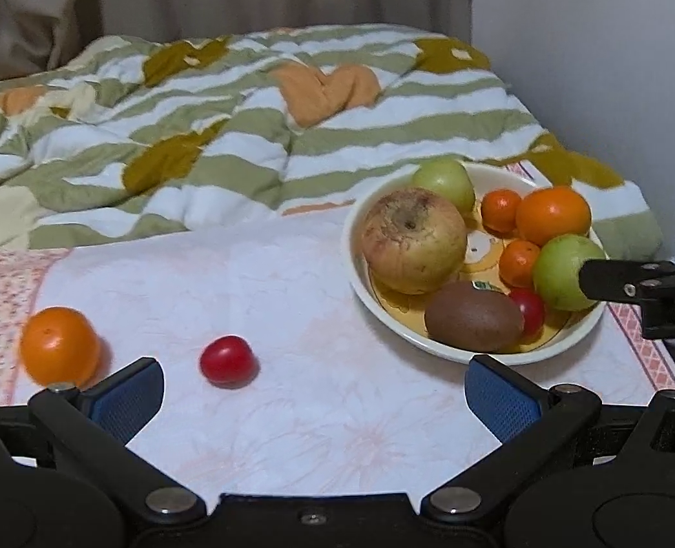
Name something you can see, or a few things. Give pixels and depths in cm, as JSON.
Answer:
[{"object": "striped quilt", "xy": [184, 124], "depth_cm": 85.5}, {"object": "cream plate", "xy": [378, 312], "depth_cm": 29.9}, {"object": "kiwi", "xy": [473, 315], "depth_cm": 28.1}, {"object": "big yellowish apple", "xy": [411, 242], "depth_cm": 30.3}, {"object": "pink-bordered floral cloth", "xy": [314, 422], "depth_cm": 28.5}, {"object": "red cherry tomato", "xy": [226, 361], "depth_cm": 29.0}]

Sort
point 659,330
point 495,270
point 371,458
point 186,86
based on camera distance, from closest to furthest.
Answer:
1. point 659,330
2. point 371,458
3. point 495,270
4. point 186,86

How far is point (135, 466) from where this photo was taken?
2.77 inches

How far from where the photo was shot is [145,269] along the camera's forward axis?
0.37 meters

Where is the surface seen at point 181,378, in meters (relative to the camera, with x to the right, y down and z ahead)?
(-0.103, 0.070, 0.304)

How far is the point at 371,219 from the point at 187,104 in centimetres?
72.9

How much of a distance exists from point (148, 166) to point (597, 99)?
34.84 inches

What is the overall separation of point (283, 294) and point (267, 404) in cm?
9.0

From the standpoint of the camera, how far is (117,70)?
98.8 cm

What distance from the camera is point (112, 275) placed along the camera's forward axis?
367mm

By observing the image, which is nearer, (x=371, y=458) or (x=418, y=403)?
(x=371, y=458)

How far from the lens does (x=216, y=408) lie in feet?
0.95

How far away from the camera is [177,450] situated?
0.887 ft

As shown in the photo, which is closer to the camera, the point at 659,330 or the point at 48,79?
the point at 659,330

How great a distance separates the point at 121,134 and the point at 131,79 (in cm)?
23.2

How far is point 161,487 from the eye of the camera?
6.6 centimetres

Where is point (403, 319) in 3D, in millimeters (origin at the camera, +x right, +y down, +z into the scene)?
(45, 31, 330)

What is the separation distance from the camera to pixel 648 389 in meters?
0.28
